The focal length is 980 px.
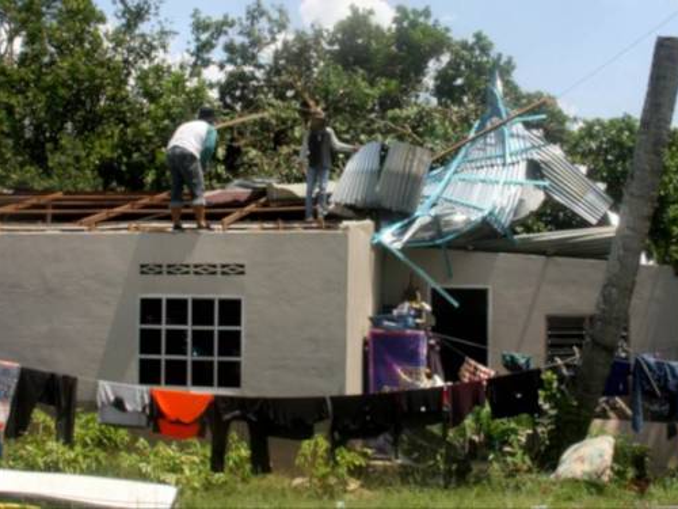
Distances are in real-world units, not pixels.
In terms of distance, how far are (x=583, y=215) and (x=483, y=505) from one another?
6278 millimetres

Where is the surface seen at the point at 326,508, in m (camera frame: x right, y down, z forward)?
(-0.13, 2.52, 9.70)

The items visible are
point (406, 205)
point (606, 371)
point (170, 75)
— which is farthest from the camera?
point (170, 75)

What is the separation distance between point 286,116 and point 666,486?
46.5 feet

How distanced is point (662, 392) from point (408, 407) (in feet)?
10.6

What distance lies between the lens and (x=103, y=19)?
24.3 meters

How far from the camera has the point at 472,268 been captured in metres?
13.9

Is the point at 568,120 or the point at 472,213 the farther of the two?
the point at 568,120

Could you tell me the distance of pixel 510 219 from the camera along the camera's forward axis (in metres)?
13.8

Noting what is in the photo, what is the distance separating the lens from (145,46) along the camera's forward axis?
25.6m

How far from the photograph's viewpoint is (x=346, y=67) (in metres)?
26.5

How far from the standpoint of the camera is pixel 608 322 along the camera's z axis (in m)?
11.5

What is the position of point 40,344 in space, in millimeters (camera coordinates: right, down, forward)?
(-3880, 1161, 12687)

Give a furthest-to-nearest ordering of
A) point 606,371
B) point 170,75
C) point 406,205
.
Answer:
1. point 170,75
2. point 406,205
3. point 606,371

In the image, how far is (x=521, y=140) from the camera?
1481 cm

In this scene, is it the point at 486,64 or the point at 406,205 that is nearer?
the point at 406,205

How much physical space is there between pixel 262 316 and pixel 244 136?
11.4 meters

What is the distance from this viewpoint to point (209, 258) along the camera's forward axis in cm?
1235

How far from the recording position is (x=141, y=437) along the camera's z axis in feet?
40.2

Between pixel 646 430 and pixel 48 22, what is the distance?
17990mm

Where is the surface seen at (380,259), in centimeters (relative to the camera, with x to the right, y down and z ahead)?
(60, 8, 1409)

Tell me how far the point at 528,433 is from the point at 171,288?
4.84 meters

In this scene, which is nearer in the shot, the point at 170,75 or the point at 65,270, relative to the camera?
the point at 65,270
